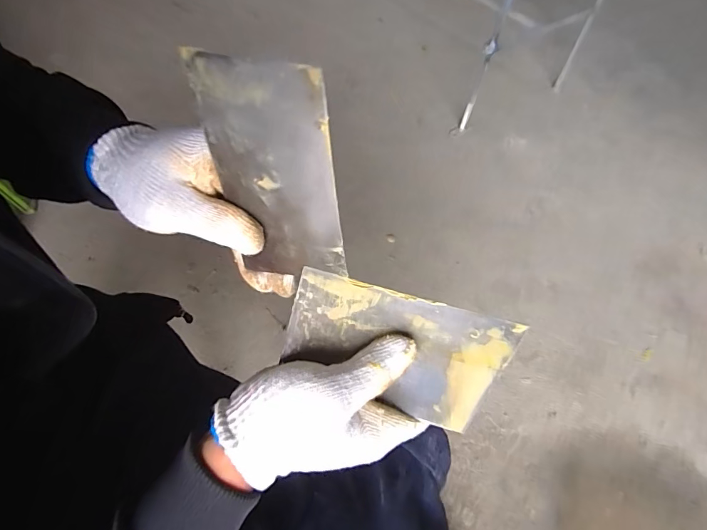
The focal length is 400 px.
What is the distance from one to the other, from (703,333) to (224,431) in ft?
4.563

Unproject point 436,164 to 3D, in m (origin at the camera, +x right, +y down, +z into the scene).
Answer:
(0.297, -0.365, 1.485)

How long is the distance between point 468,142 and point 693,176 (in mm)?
809

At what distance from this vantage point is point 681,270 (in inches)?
50.16

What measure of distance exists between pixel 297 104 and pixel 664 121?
201.3 centimetres

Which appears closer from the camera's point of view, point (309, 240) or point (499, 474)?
point (309, 240)

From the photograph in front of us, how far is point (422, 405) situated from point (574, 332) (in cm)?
105.9

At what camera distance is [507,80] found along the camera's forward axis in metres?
1.814

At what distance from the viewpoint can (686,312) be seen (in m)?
1.197

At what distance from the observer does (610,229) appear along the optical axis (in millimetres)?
1310

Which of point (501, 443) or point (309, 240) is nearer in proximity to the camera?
point (309, 240)

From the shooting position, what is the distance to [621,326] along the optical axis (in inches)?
45.66

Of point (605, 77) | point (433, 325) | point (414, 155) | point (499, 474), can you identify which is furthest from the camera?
point (605, 77)

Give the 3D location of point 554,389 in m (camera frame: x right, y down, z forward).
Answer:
(0.502, 0.314, 1.053)

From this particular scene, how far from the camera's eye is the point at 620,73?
1.863 metres

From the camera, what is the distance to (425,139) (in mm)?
1556

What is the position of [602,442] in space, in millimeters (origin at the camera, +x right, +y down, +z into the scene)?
(584, 421, 994)

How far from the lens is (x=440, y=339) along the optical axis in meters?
0.256

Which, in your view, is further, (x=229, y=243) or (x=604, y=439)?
(x=604, y=439)

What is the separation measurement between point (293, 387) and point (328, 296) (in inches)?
2.51

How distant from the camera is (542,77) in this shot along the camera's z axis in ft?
5.841

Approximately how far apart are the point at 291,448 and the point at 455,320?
126mm

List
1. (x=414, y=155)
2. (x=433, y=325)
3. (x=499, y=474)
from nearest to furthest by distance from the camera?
(x=433, y=325) < (x=499, y=474) < (x=414, y=155)
